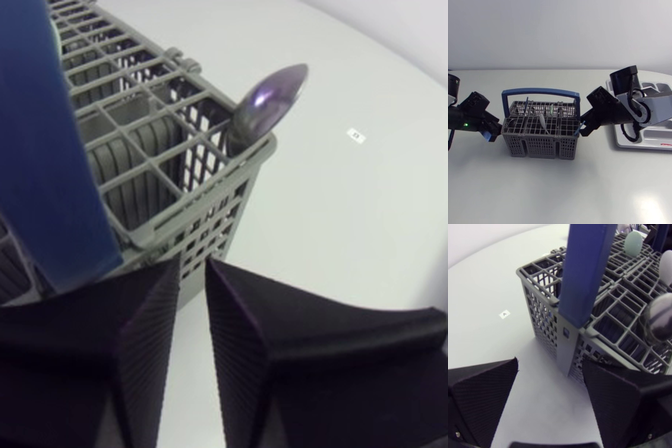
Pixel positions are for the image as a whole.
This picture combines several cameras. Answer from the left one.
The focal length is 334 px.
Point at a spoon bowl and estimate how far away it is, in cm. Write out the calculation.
Location: (271, 100)
Opposite edges: (251, 89), (279, 118)
Size in the image = √((279 - 251)² + (118 - 89)²) = 40 px
Actual size ≈ 1.7 cm
Distance = focal length · actual size / size in the image = 334 · 1.7 / 40 = 14.2 cm
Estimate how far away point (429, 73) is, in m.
0.419
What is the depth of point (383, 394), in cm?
3.2
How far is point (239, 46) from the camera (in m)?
0.385
